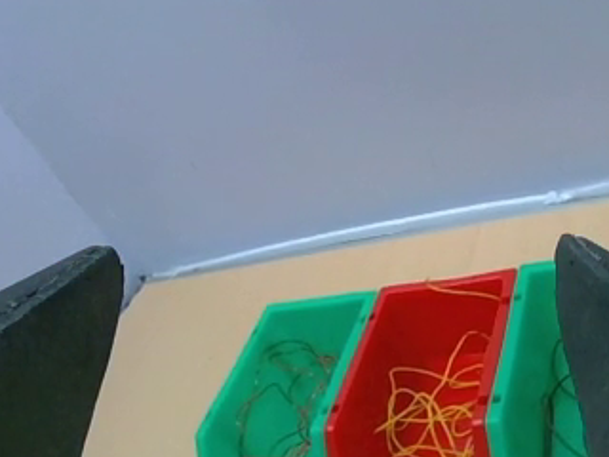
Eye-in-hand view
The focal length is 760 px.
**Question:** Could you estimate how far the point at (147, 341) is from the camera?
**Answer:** Approx. 90.5cm

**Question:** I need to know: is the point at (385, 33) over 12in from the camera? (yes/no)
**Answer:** Yes

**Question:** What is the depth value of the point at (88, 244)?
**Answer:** Approx. 104.7cm

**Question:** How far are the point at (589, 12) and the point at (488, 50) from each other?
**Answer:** Approx. 9.8cm

